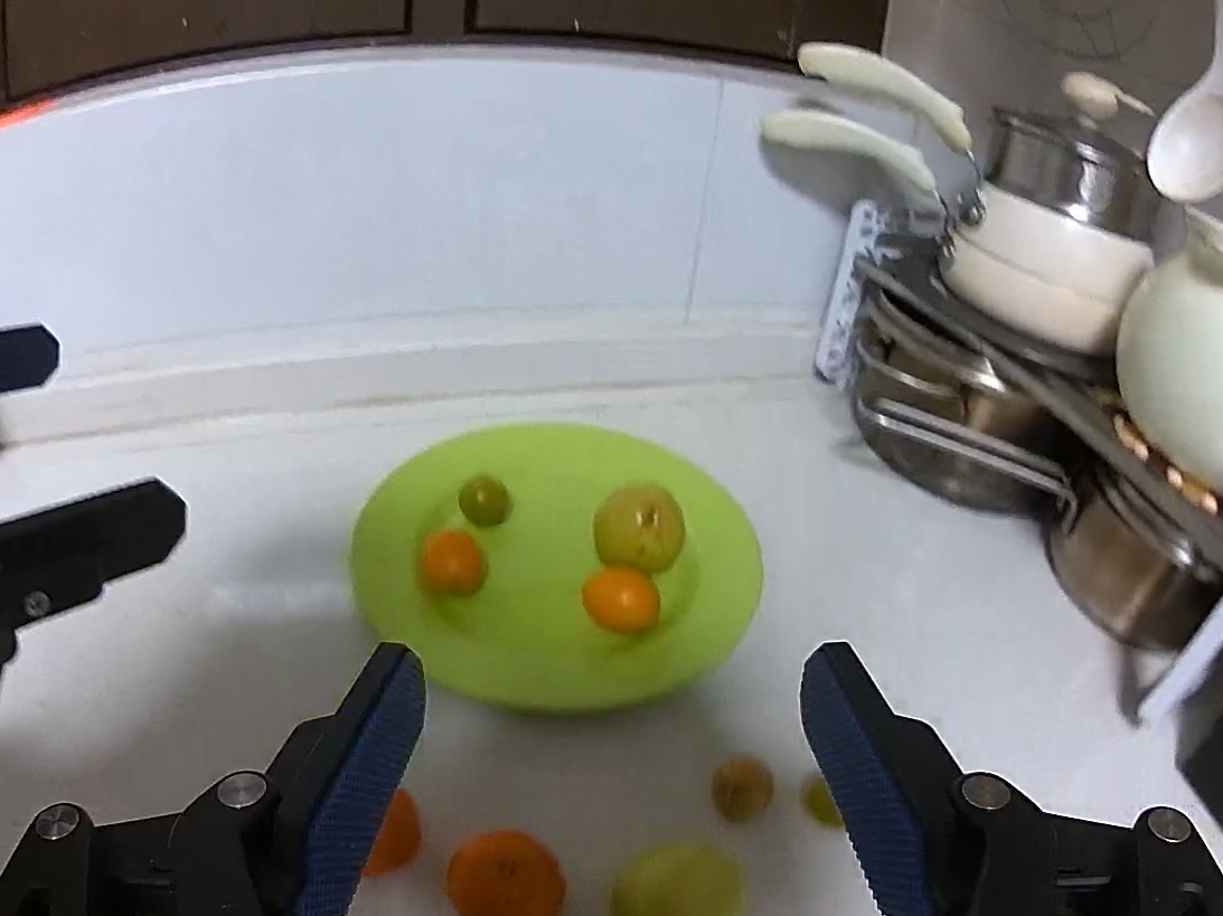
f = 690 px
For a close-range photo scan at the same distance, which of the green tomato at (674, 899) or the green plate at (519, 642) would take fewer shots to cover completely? The green tomato
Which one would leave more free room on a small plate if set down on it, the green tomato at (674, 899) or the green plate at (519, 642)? The green tomato
